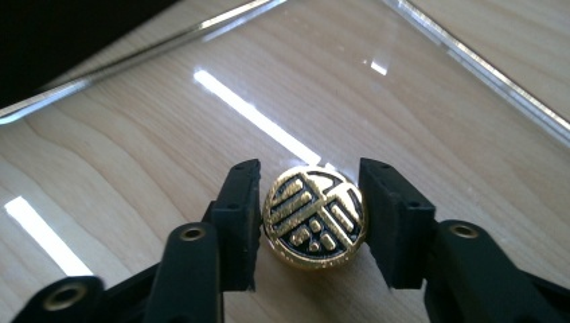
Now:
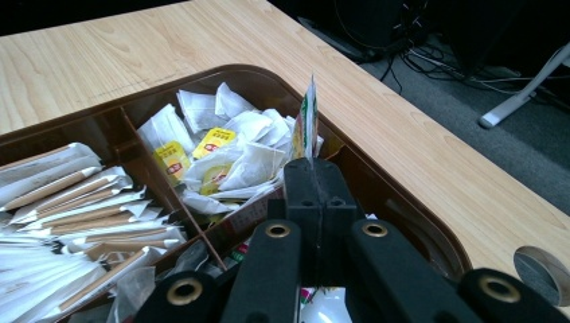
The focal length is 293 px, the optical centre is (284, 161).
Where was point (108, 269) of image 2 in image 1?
out of view
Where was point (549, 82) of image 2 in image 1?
out of view
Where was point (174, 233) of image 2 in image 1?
out of view
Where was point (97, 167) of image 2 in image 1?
out of view
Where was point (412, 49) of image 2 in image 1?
out of view
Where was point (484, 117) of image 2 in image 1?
out of view
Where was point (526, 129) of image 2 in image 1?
out of view
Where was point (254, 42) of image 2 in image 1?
out of view
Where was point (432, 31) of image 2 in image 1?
out of view
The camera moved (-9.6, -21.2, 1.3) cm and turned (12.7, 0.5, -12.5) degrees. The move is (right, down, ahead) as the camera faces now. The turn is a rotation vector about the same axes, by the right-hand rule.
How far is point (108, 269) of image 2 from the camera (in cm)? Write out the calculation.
Match in image 1: out of view, so can't triangulate
Depth by eye ≈ 15.8 cm
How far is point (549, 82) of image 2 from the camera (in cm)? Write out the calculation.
Match in image 1: out of view, so can't triangulate
Depth by eye ≈ 153.7 cm
